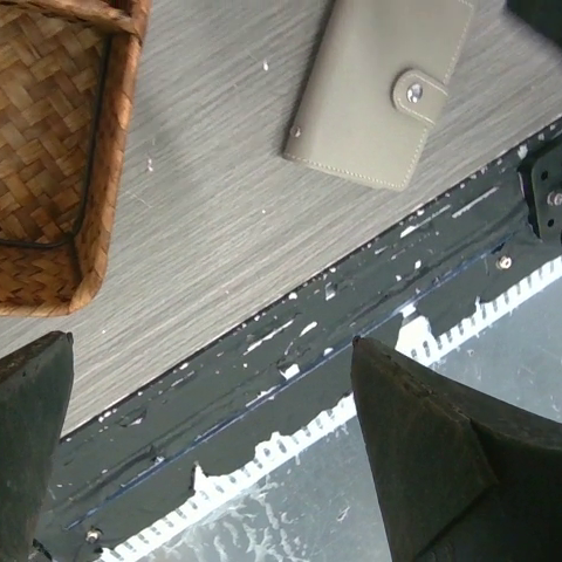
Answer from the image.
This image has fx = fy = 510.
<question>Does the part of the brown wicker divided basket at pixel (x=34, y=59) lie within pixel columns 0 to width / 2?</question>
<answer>Yes.</answer>
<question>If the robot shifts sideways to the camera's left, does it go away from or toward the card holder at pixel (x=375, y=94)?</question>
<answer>Away from.</answer>
